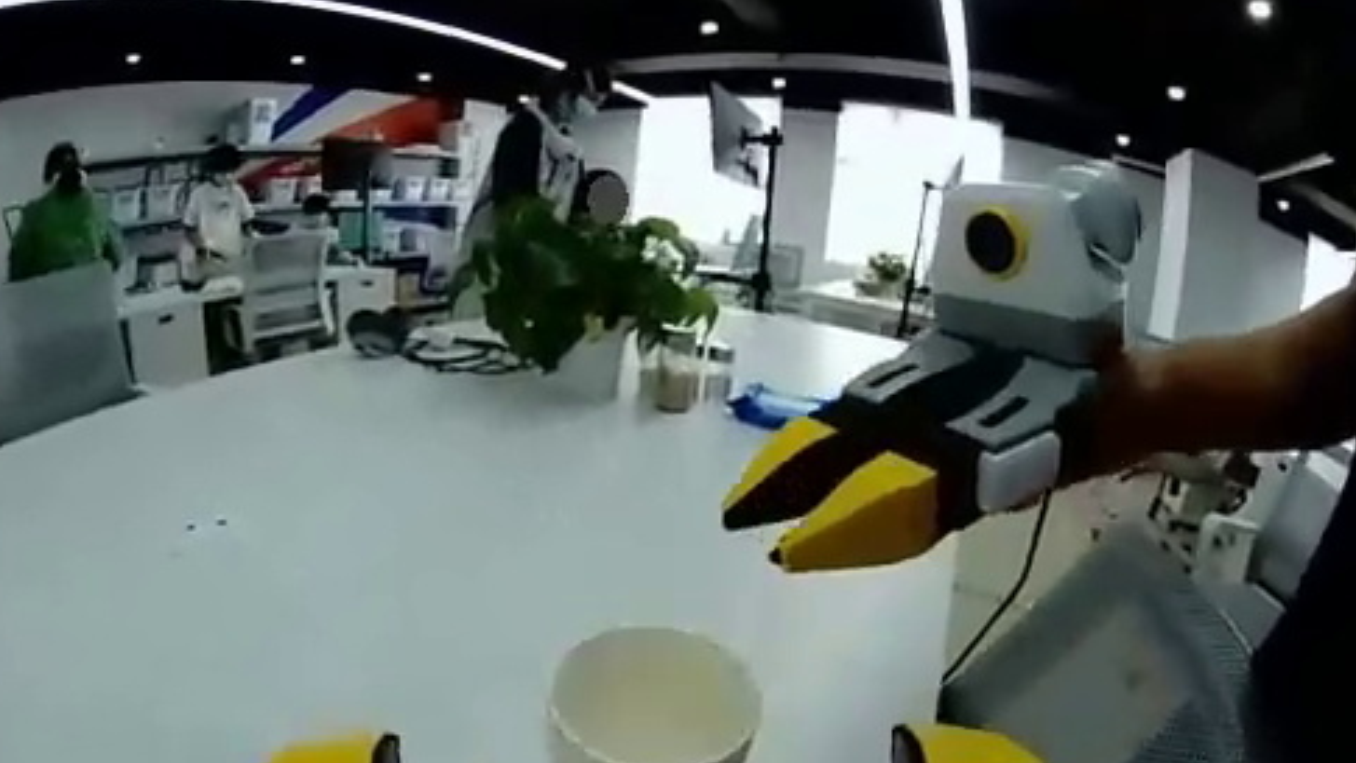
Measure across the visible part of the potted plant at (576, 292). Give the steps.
Physical span ≈ 28.7 cm
Endpoints: (512, 347), (662, 221)
Span in the image = √((662 − 512)² + (347 − 221)²) = 196 px
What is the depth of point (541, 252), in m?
0.736
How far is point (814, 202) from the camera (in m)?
5.238
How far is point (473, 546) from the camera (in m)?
0.481
